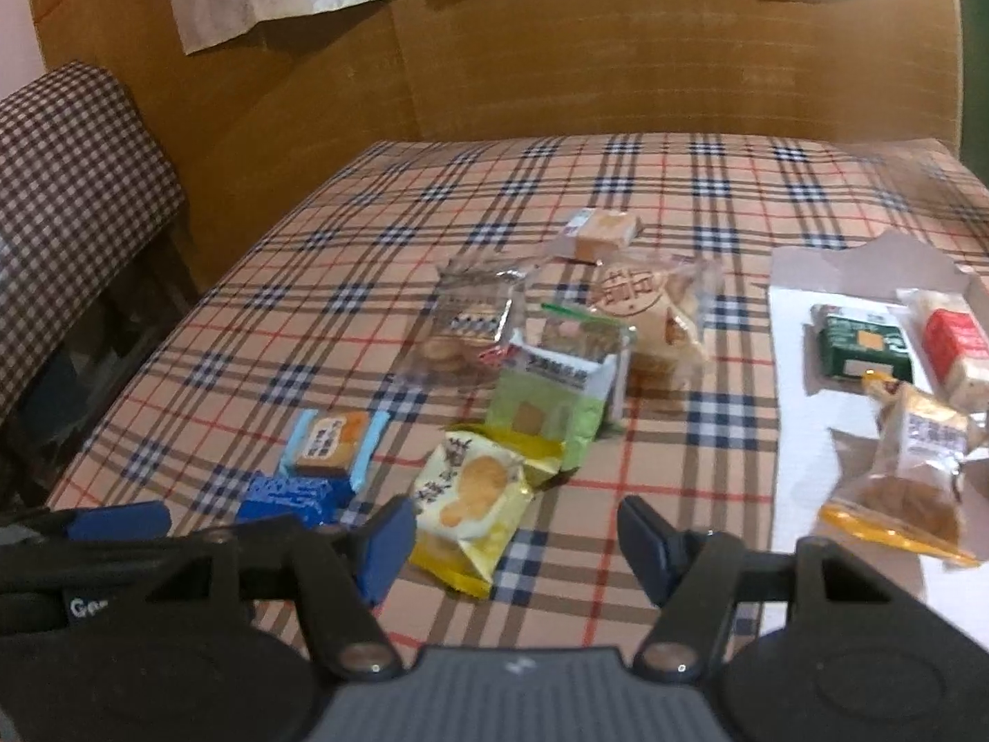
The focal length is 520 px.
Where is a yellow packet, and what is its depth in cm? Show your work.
Pixel: (471, 494)
Endpoints: (435, 575), (494, 441)
Size in pixels = sqrt((494 - 435)^2 + (575 - 441)^2) = 146 px
Actual size ≈ 7.1 cm
Depth = focal length * actual size / size in pixels = 520 * 7.1 / 146 = 25.3 cm
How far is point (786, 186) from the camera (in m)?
0.44
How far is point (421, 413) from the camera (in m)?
0.32
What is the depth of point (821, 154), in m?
0.48
